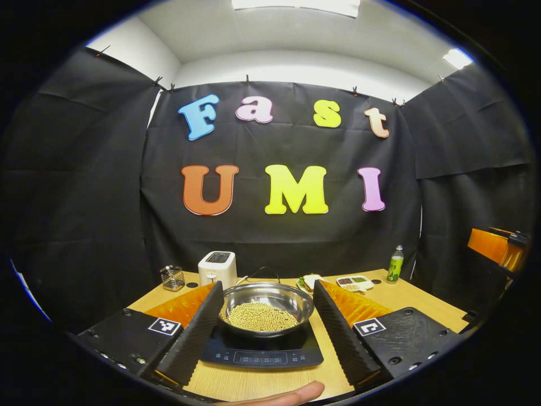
Query: Which is the more faraway one, the bottle at 395,264 or the pot at 265,309?
Result: The bottle
Query: What is the depth value of the spot at 129,164?
Result: About 28.3 inches
Query: What's the camera depth reading for the spot at 165,162?
Result: About 33.8 inches
Query: How far is the spot at 394,245 to the pot at 265,309?
Result: About 32.6 inches
Query: Using depth, how far is the bottle at 395,264 from the toaster at 217,268?
Result: About 28.7 inches
Query: Which is the far one, the spot at 302,123 or the toaster at 217,268?
Result: The spot at 302,123
